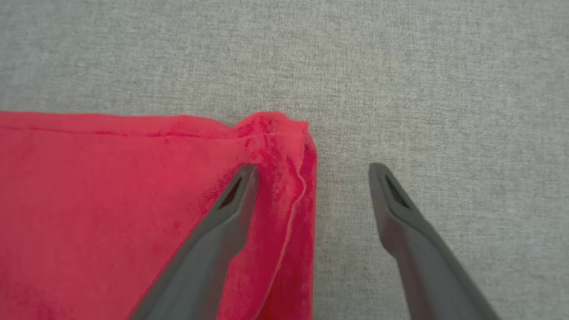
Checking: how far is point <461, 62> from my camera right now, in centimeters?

12.5 cm

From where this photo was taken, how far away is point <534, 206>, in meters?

0.117 m

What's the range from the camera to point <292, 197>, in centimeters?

11.1 cm

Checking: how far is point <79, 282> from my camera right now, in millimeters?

113 mm

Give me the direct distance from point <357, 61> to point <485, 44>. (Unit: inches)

2.6 in

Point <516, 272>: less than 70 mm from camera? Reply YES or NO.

NO

